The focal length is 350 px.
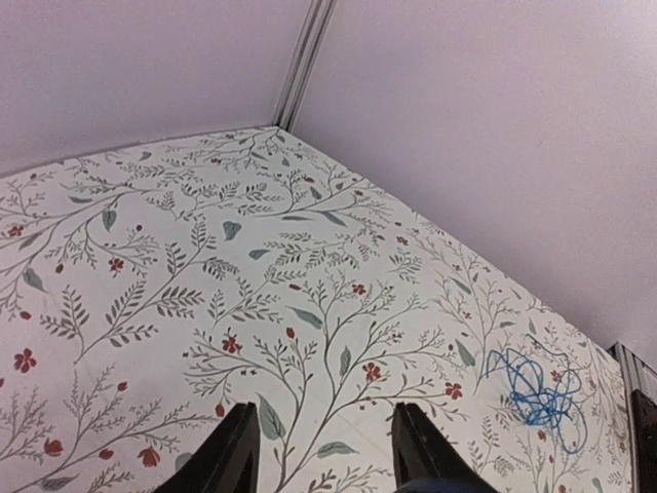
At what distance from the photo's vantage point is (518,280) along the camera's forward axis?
0.492 metres

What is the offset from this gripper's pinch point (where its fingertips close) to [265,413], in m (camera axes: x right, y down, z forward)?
(-0.037, 0.054, 0.103)

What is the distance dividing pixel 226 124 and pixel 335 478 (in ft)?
1.759

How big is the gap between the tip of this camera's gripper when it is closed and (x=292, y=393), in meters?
0.132

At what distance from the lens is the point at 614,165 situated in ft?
1.203

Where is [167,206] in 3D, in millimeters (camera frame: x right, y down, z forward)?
(-155, -34, 320)

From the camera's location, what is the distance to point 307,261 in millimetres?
330

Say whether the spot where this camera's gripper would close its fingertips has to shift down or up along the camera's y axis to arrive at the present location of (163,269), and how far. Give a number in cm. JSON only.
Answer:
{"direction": "up", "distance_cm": 2.9}

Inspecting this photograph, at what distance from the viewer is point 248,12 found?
17.26 inches

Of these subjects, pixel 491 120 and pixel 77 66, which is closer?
pixel 77 66

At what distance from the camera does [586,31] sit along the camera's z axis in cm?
32.7

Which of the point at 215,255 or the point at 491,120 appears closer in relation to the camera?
the point at 215,255

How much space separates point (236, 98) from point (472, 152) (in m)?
0.387

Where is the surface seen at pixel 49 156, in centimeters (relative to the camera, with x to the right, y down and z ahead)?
(-33.3, -10.2, 32.4)

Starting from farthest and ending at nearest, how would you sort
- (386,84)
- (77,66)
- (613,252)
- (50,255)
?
(386,84) > (613,252) > (77,66) > (50,255)

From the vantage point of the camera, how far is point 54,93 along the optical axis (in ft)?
0.946

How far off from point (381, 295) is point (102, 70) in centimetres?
40.6

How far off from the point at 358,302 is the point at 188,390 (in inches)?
6.64

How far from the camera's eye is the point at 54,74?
27.5 centimetres

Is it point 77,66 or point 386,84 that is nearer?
point 77,66

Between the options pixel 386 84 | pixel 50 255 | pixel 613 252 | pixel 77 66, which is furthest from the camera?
pixel 386 84

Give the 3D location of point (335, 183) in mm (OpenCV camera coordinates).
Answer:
(14, -82, 490)

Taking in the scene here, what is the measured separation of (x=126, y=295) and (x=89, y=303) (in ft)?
0.095

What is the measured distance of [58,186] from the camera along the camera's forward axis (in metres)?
0.281

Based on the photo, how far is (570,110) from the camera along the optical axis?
0.382m

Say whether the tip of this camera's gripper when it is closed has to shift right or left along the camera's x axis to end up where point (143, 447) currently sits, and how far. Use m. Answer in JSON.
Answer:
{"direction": "left", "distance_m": 0.099}

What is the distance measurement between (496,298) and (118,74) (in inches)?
21.41
